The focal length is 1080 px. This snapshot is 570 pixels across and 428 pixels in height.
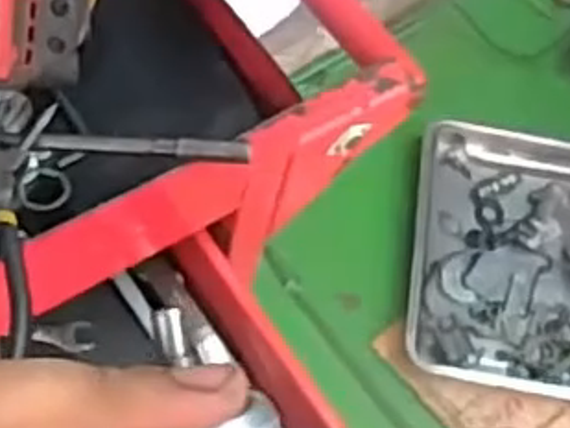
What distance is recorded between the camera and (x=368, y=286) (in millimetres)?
1630

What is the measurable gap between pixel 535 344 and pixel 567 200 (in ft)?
0.824

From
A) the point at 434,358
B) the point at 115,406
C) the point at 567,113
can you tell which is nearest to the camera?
the point at 115,406

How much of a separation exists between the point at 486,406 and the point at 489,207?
0.328m

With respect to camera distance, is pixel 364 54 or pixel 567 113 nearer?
pixel 364 54

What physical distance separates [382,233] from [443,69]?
37.2 cm

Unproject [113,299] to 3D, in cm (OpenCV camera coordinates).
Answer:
(-10.9, 5.5, 67.7)

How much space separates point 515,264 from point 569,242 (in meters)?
0.091

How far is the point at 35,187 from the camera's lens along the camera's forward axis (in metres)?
0.530

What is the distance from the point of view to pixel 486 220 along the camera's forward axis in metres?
1.719

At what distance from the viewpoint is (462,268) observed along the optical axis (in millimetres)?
1667

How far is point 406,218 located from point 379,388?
258 mm

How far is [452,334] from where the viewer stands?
5.254 feet

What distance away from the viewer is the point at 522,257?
169.2 cm

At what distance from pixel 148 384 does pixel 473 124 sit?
165.0 centimetres

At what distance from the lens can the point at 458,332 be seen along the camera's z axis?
160.8cm

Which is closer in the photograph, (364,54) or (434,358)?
(364,54)

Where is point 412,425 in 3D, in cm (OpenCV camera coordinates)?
(17.7, 29.7, 154.3)

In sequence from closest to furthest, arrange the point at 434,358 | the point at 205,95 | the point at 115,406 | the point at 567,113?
the point at 115,406 < the point at 205,95 < the point at 434,358 < the point at 567,113

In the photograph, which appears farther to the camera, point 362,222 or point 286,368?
point 362,222

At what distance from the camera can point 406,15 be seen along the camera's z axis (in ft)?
6.337

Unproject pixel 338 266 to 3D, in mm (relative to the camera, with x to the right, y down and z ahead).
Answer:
(79, 79, 1637)

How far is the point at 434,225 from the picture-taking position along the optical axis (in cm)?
170.1
